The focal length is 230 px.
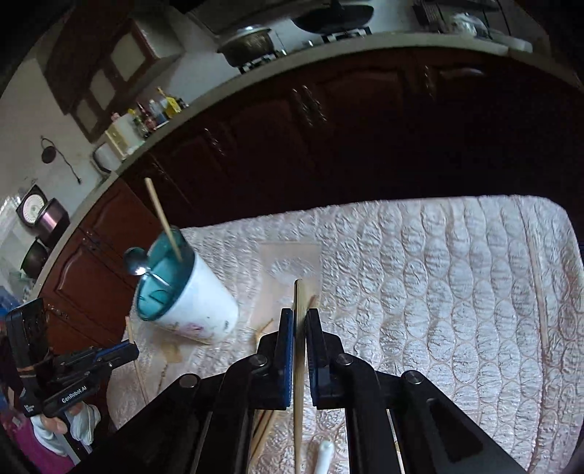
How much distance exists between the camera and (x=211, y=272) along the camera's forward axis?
0.28 metres

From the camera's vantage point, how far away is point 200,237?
399mm

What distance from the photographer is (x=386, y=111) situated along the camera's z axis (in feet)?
1.91

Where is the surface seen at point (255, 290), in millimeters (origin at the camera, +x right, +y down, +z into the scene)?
(-57, 45, 329)

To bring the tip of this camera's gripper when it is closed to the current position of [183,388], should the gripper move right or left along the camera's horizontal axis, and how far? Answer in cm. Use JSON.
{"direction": "left", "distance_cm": 3.9}

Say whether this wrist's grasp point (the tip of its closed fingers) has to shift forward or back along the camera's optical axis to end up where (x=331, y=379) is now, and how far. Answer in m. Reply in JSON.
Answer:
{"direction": "back", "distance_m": 0.055}

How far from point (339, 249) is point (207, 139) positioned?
2.700 ft

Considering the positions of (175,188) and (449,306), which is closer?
(449,306)

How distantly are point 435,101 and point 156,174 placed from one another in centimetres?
129.1

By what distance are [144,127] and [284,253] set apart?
141.4 cm

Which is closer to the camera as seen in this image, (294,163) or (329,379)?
(329,379)

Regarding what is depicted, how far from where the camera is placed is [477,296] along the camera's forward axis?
0.616 feet

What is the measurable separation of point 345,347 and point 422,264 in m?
0.13

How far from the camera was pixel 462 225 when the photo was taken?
0.21 metres

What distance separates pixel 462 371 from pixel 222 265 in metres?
0.37

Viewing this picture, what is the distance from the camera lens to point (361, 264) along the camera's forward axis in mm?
266

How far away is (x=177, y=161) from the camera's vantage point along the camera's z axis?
2.955 ft

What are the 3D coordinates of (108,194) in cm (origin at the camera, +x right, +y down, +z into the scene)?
(-109.2, -38.3, 94.8)

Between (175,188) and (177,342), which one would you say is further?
(175,188)

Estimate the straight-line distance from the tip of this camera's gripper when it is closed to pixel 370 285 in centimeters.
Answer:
15.5

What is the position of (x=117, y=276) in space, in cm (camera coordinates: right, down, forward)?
(-103.7, 10.2, 102.2)

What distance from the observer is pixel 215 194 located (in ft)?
3.44

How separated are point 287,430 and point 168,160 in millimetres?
1148

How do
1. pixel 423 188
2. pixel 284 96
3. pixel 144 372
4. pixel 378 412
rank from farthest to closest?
pixel 423 188, pixel 284 96, pixel 144 372, pixel 378 412

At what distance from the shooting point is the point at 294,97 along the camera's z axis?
0.61 metres

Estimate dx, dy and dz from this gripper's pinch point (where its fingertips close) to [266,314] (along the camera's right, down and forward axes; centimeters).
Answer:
(-3.8, 3.8, 16.9)

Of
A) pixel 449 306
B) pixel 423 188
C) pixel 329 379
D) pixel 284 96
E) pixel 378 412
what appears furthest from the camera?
pixel 423 188
